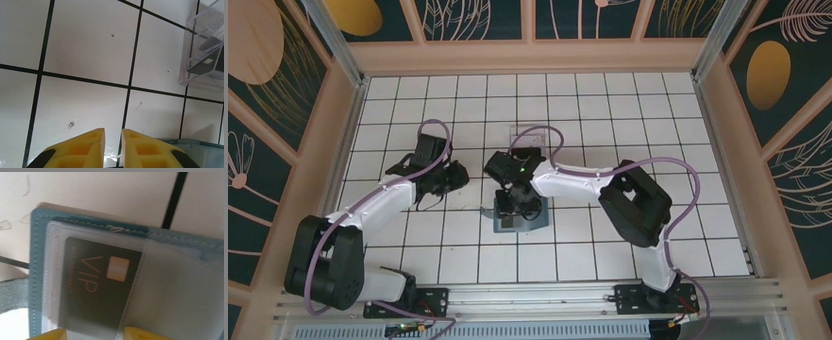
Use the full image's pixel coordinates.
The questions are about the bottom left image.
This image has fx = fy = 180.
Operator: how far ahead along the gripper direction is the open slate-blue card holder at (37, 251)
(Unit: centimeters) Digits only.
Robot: 2.3
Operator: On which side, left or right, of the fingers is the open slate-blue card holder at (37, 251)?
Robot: left
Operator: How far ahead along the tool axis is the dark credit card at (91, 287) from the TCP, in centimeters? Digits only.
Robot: 0.8
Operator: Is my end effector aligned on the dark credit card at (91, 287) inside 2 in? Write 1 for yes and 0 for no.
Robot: 1
